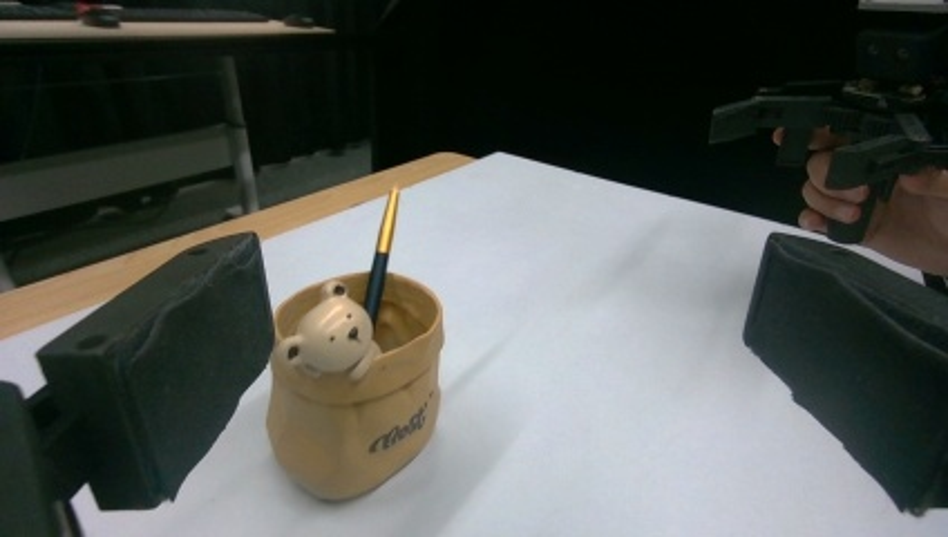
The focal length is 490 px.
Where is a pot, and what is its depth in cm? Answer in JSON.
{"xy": [356, 403], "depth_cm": 19.6}
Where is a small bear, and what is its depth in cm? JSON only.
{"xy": [329, 341], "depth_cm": 17.2}
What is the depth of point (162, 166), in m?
1.633
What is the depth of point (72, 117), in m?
1.501
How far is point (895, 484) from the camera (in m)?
0.064
